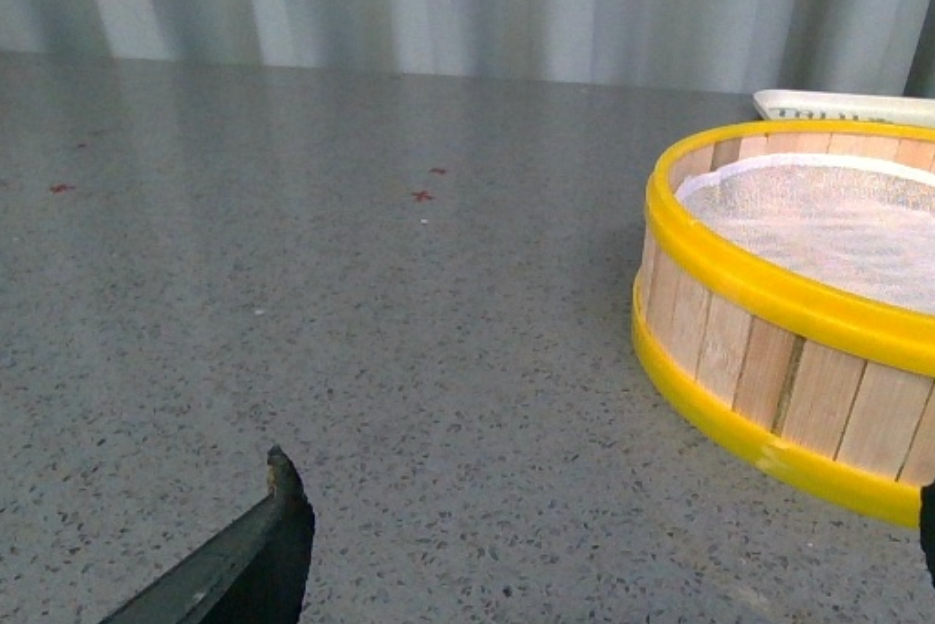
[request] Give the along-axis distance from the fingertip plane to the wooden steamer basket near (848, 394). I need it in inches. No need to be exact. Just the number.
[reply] 4
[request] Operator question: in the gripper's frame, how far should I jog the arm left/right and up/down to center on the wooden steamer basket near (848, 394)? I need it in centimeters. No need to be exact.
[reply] 8 right / 4 down
